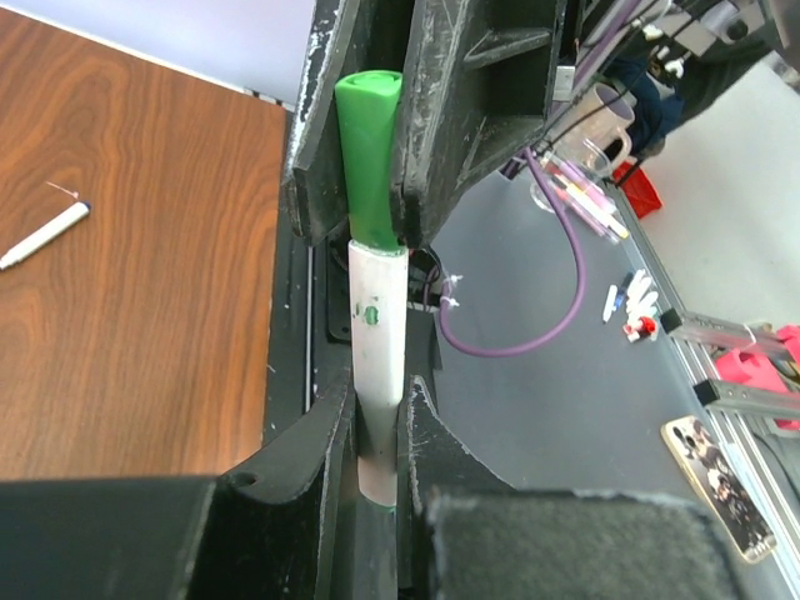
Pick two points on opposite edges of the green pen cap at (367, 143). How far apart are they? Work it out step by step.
Real span ≈ 3.1 cm
Edge pixels: (366, 245), (368, 71)
Span in the image = √((368 − 366)² + (245 − 71)²) = 174 px
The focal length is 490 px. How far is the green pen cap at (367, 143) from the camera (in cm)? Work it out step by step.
Distance from the camera = focal length × real span ÷ span in the image = 490 × 3.1 ÷ 174 = 8.7 cm
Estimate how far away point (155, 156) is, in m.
0.461
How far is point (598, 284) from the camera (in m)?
0.680
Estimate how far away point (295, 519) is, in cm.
7.1
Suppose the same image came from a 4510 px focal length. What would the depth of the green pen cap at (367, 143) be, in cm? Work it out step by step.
Distance from the camera = focal length × real span ÷ span in the image = 4510 × 3.1 ÷ 174 = 80.4 cm
